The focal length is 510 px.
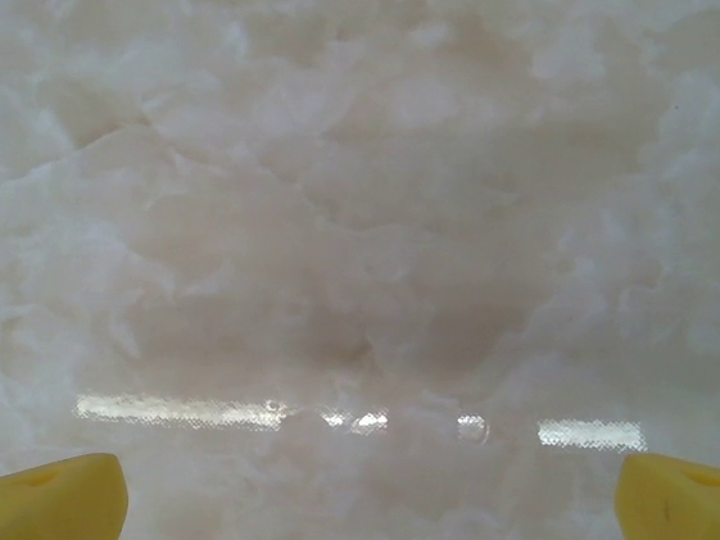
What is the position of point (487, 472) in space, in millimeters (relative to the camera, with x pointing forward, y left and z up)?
(166, -43, -68)

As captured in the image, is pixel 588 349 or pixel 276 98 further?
pixel 276 98

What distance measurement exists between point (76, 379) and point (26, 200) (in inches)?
2.95

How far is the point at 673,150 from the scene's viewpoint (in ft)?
0.609

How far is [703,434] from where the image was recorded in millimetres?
163

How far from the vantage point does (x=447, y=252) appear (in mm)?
184

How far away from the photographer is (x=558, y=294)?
0.177 m

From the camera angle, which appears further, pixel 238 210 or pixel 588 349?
pixel 238 210

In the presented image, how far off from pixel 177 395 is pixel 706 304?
7.44 inches

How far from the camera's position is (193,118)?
0.204m

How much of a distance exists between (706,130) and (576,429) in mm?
122

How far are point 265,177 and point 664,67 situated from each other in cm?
15.9

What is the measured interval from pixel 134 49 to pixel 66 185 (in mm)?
64

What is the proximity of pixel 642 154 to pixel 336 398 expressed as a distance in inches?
5.65

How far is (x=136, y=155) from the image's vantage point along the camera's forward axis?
202mm

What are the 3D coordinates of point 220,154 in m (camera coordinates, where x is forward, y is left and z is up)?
(0.199, 0.055, 0.045)

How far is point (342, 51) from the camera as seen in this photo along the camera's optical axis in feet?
0.673

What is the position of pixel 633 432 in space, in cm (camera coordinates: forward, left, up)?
(16.5, -9.2, -5.5)

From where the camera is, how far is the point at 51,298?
0.626ft

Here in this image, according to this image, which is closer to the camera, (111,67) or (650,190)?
(650,190)

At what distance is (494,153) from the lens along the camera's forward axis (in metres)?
0.191
